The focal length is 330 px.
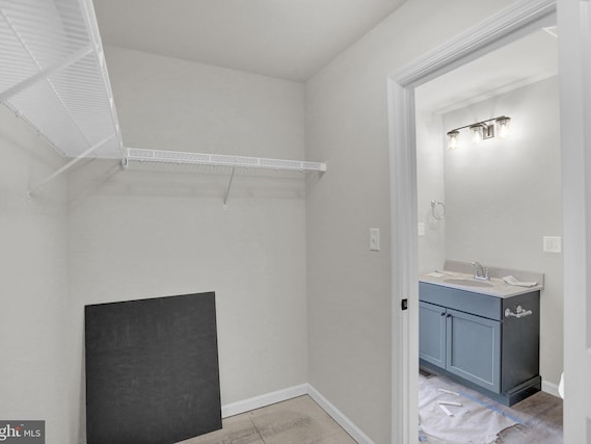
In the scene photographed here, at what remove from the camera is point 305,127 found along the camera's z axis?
102 inches

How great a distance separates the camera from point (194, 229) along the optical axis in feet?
7.41

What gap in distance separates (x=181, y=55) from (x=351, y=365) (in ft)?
7.46

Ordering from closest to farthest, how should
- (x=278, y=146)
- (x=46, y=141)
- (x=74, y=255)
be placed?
(x=46, y=141), (x=74, y=255), (x=278, y=146)

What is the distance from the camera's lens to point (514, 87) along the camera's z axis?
277cm

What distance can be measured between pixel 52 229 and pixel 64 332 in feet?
2.13

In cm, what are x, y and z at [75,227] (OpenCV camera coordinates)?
(-128, 3, 198)

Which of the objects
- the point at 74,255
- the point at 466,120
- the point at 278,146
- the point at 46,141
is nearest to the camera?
the point at 46,141

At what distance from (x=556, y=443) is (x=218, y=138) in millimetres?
2903

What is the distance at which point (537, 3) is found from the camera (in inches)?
42.7

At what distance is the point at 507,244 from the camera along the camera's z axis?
2868 mm

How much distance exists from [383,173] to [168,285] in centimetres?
153

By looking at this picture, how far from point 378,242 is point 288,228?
2.86 feet

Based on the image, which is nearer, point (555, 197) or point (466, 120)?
point (555, 197)

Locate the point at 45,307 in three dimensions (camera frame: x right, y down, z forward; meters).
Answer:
(-1.05, 0.36, 1.43)

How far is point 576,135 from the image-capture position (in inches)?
33.1

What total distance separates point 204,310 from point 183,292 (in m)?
0.18

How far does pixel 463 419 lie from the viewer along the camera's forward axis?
228cm

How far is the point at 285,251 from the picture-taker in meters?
2.55

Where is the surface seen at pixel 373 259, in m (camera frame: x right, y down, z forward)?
(0.46, 0.22, 1.92)

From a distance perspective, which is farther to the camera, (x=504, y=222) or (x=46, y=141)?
(x=504, y=222)

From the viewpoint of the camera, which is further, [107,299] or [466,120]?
[466,120]

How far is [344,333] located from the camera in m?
2.18
